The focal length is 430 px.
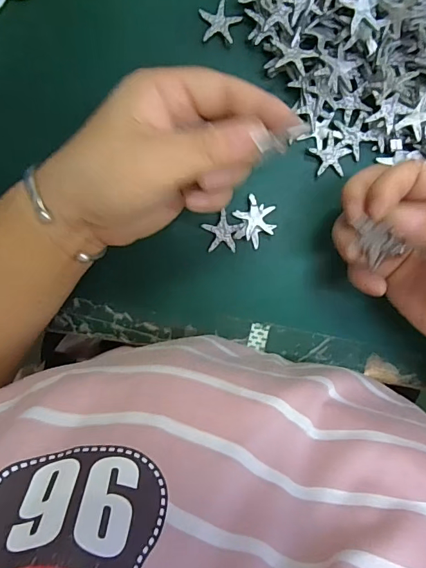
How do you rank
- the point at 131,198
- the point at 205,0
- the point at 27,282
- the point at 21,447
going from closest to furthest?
the point at 21,447, the point at 131,198, the point at 27,282, the point at 205,0

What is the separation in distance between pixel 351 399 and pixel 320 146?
0.167 metres

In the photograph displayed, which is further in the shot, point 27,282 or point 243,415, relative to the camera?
point 27,282

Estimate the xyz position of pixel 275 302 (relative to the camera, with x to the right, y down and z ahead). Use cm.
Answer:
(4.4, 1.3, 30.3)

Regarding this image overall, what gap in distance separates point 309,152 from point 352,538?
227 millimetres

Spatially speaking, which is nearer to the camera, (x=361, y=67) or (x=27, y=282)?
(x=27, y=282)

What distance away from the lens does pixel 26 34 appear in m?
0.274

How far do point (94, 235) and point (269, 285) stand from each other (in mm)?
131

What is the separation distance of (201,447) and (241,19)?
262 millimetres

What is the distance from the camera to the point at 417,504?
7.34 inches

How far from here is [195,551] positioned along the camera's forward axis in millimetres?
137

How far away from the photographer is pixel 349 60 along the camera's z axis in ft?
0.897

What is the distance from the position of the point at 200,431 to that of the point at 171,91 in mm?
150

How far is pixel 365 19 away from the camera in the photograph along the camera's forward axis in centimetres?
26.0

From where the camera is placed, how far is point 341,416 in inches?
8.67

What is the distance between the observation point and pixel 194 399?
0.586 ft

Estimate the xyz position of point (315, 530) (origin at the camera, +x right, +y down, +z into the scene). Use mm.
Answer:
(40, 97, 169)

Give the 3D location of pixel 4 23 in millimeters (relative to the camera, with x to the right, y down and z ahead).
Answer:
(-132, -166, 273)

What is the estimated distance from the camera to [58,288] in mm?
239

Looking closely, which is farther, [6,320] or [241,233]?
[241,233]

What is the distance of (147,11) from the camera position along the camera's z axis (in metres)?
0.277

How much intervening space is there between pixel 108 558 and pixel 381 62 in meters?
0.298

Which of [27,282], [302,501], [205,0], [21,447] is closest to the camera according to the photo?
[21,447]
